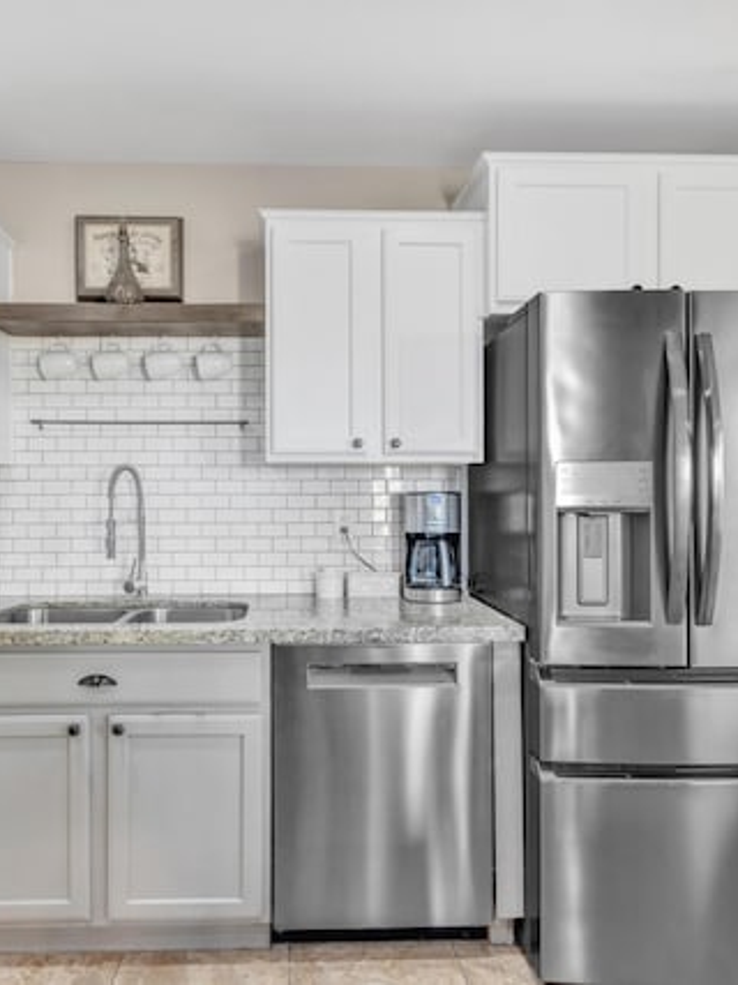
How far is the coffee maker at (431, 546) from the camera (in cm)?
307.0
